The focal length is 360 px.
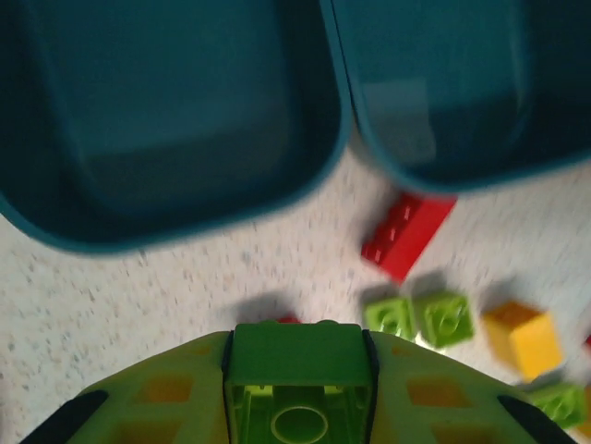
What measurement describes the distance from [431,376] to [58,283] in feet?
0.739

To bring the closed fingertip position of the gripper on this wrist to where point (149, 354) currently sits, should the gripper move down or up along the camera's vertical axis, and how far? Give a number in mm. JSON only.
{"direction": "down", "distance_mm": 51}

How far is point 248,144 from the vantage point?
8.79 inches

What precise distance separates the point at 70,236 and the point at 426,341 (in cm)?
22.4

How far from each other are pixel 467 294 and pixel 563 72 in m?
0.160

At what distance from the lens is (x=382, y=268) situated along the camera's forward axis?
0.217 metres

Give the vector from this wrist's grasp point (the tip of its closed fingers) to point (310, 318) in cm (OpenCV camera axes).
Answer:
(0.9, 3.2, 15.1)

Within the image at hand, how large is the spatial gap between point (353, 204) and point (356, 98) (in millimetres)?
88

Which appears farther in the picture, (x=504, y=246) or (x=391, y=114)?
(x=504, y=246)

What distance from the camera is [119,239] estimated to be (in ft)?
0.532

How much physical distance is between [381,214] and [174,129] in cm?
14.4

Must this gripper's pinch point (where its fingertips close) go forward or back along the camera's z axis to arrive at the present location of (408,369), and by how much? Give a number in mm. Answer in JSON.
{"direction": "back", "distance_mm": 23}

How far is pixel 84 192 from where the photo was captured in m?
0.205

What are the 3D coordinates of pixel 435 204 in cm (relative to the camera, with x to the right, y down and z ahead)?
(8.5, -1.0, 21.8)

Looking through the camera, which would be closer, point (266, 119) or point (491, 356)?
point (266, 119)

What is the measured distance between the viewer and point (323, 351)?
85 mm

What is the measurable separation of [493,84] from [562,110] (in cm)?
4.6

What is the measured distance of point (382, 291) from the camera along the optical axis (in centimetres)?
25.1

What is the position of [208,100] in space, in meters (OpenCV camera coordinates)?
(-0.053, -0.073, 0.217)

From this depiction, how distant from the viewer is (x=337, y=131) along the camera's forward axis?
0.172 m

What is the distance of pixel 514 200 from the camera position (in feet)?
0.859

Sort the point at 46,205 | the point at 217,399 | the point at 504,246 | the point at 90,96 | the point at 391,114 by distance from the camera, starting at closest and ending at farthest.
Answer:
the point at 217,399
the point at 46,205
the point at 90,96
the point at 391,114
the point at 504,246

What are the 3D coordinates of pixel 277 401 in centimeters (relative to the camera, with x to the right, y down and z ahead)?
(-0.4, 4.4, 8.8)

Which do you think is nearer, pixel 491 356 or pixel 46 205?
pixel 46 205

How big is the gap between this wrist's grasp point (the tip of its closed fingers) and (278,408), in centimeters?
1.4

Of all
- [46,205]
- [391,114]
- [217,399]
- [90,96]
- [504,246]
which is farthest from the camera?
[504,246]

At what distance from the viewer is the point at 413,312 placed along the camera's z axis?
250 millimetres
